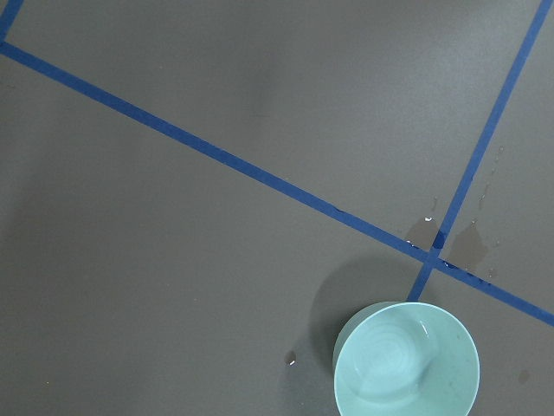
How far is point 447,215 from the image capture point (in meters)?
0.36

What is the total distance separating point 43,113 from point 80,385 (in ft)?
0.73

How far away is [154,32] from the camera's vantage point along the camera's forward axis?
12.92 inches

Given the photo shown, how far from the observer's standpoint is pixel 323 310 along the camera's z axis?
0.35m

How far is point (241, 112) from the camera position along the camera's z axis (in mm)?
338

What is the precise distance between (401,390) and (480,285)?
11.9 centimetres

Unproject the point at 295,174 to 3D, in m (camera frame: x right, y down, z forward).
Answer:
(0.016, -0.030, 0.345)

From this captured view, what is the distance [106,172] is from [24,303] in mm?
125

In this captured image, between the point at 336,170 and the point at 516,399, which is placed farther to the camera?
the point at 516,399

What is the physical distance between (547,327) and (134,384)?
377mm

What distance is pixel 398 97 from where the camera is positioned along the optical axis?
0.35 m

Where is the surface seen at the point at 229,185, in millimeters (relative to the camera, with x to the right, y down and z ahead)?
(-40, -20, 339)

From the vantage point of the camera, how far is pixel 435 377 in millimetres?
352

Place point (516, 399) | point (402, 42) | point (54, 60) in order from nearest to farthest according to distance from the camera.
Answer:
point (54, 60)
point (402, 42)
point (516, 399)

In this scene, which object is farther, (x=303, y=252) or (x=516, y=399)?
(x=516, y=399)

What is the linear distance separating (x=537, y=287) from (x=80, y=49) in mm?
451

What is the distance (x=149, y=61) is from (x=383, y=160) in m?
0.21

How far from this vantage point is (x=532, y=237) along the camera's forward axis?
14.61 inches

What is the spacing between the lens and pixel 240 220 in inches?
13.42

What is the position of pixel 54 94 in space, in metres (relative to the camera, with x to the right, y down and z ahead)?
(-0.179, -0.093, 0.322)

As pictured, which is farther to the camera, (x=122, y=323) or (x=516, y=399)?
(x=516, y=399)

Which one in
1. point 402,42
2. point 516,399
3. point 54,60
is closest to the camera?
point 54,60

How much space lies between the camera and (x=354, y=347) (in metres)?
0.35
